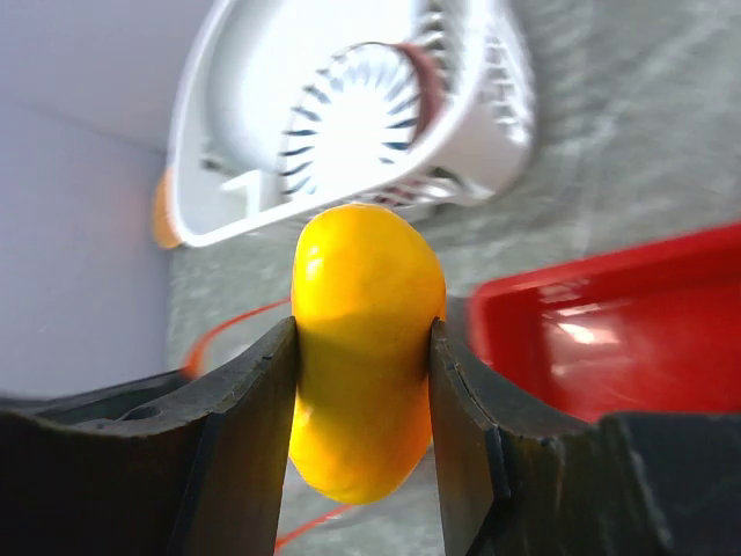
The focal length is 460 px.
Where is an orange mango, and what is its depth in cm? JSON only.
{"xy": [365, 348], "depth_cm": 13.3}
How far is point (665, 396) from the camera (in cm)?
33.2
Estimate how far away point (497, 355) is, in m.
0.350
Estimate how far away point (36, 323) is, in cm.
68.7
